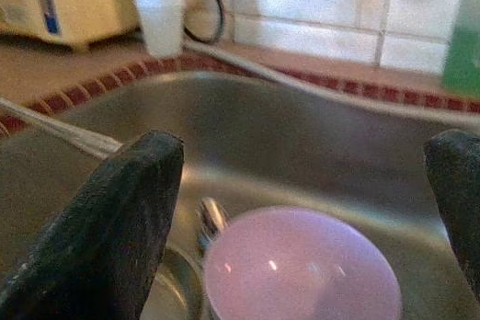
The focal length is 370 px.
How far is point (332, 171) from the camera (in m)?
0.392
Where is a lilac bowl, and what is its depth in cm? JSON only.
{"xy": [299, 275], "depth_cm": 30.8}
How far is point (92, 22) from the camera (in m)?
0.391
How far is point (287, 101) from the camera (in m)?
0.384
